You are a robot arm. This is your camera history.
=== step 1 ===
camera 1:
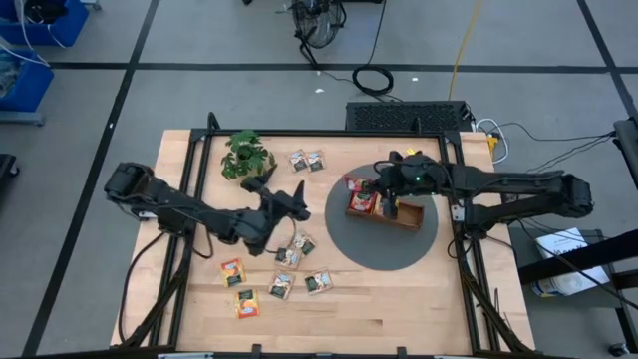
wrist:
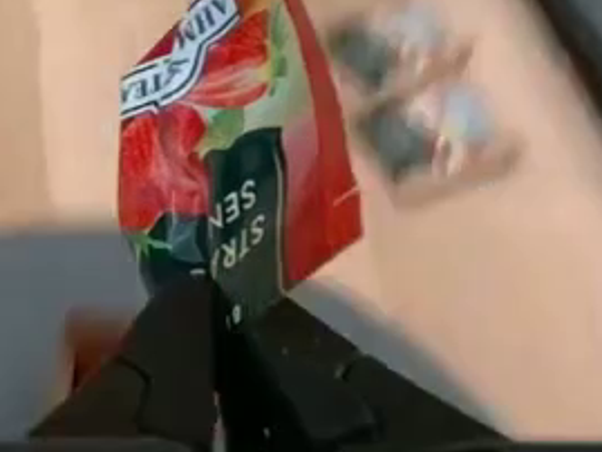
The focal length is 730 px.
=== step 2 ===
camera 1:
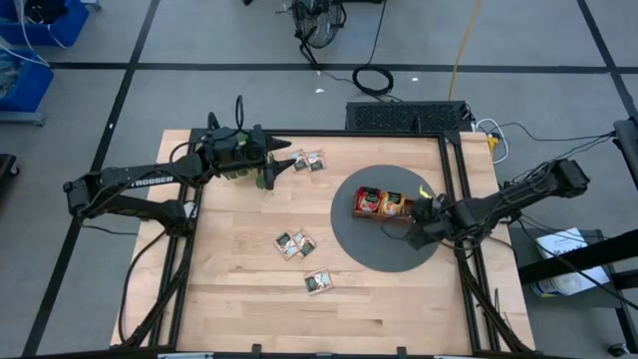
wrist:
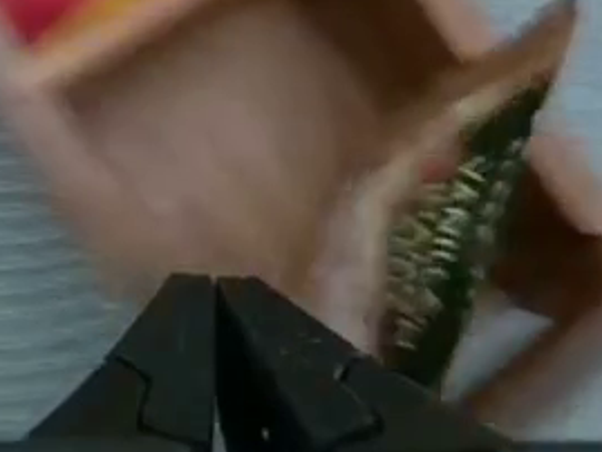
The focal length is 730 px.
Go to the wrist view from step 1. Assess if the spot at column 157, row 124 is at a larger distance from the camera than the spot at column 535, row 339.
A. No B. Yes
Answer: A
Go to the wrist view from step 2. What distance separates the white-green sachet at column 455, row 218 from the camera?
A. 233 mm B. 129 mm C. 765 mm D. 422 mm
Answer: B
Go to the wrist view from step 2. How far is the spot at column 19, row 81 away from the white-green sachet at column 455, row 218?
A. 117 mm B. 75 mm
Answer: B
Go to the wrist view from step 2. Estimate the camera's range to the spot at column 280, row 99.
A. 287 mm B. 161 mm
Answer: B
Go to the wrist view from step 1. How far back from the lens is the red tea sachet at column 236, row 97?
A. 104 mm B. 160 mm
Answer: A
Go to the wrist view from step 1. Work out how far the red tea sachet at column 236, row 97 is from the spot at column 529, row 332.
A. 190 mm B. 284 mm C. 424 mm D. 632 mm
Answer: B
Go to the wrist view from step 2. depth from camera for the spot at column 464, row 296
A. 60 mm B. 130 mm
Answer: B
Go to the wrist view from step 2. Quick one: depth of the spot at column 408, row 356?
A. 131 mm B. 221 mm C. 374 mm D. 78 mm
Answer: A
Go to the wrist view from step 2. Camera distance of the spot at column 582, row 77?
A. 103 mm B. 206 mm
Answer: B
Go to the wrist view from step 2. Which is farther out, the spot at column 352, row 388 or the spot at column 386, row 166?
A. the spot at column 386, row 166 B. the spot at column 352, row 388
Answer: A
